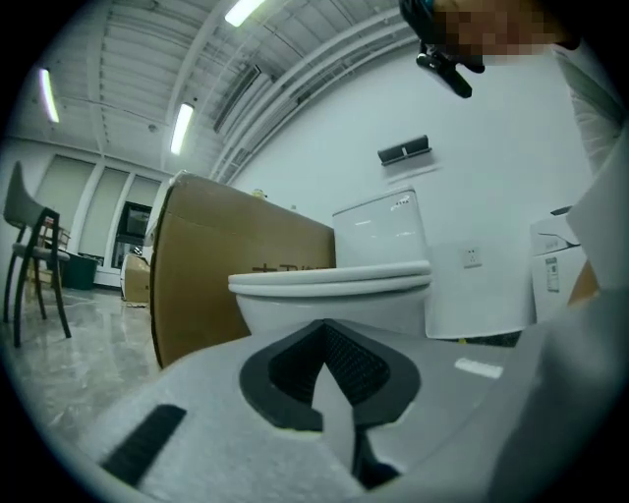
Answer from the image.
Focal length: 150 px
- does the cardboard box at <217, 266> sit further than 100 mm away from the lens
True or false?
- True.
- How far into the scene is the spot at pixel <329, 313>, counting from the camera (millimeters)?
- 121 mm or so.
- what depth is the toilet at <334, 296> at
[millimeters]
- Roughly 121 mm.
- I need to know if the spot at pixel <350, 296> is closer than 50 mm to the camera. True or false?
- False.
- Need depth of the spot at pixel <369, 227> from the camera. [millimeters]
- Close to 557 mm.
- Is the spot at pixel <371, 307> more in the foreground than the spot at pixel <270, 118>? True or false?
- True.
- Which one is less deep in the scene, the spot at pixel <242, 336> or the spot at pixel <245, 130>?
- The spot at pixel <242, 336> is closer.
